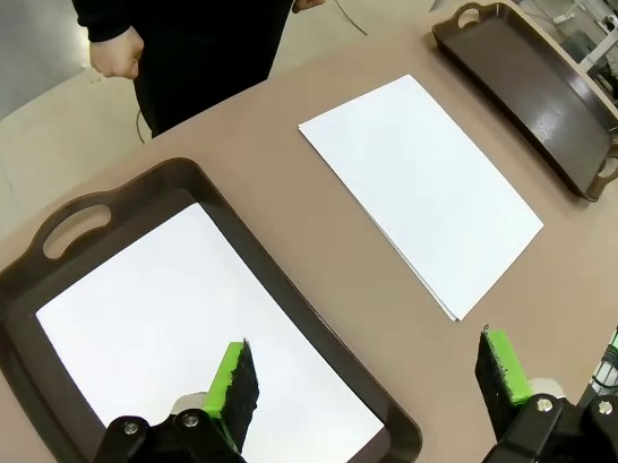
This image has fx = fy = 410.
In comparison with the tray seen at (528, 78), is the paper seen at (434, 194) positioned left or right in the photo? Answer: Left
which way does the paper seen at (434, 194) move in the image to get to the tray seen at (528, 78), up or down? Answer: Up
